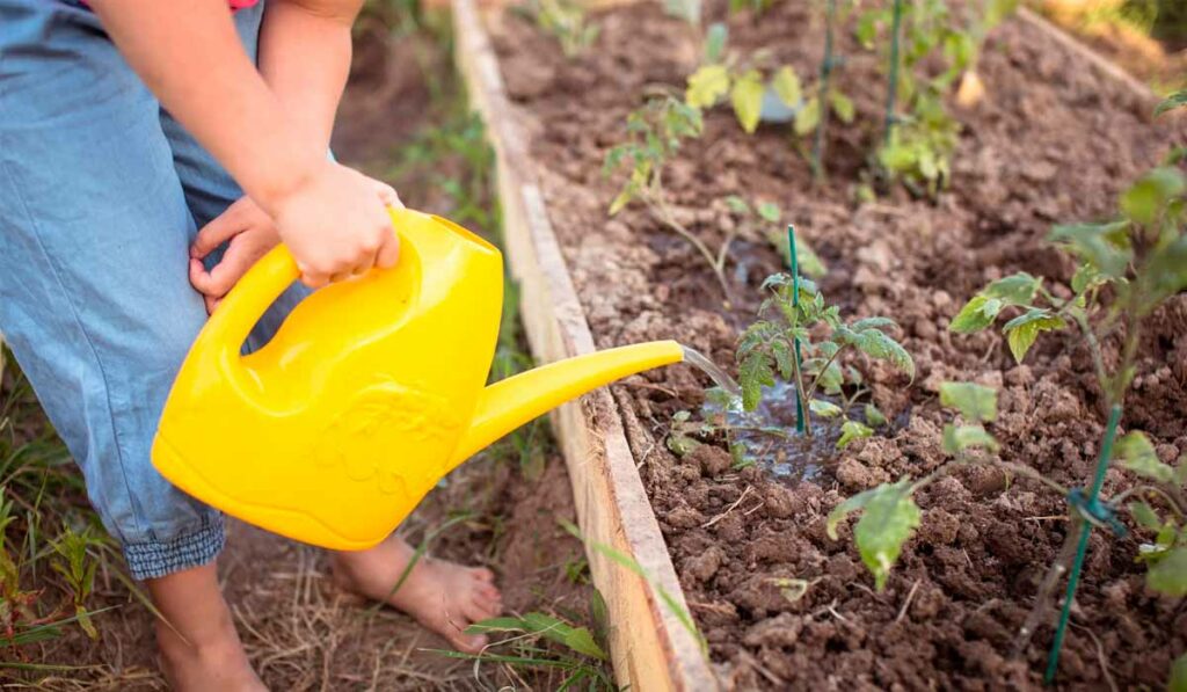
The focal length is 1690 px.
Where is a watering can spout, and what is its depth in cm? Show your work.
Location: (555, 391)
Edge pixels: (449, 464), (672, 341)
Span in the image = √((672 − 449)² + (464 − 341)²) = 255 px
Real span ≈ 19.4 cm
Depth = focal length × real span ÷ span in the image = 1690 × 19.4 ÷ 255 = 128.6 cm
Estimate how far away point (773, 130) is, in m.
2.012
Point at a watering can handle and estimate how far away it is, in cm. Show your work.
Location: (263, 292)
Edge pixels: (209, 330), (410, 209)
Span in the image = √((410 − 209)² + (330 − 209)²) = 235 px
Real span ≈ 16.2 cm
Depth = focal length × real span ÷ span in the image = 1690 × 16.2 ÷ 235 = 116.5 cm
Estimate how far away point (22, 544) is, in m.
1.447
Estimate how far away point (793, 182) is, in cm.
189.8
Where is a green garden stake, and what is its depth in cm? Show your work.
Location: (1083, 544)
Edge pixels: (1047, 684), (1119, 403)
Span in the image = √((1119 − 1047)² + (684 − 403)²) = 290 px
Real span ≈ 19.5 cm
Depth = focal length × real span ÷ span in the image = 1690 × 19.5 ÷ 290 = 113.6 cm
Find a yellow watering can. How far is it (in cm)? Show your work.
Location: (358, 388)
Edge pixels: (152, 459), (672, 342)
Span in the image = √((672 − 152)² + (459 − 342)²) = 533 px
Real span ≈ 38.0 cm
Depth = focal length × real span ÷ span in the image = 1690 × 38.0 ÷ 533 = 120.5 cm
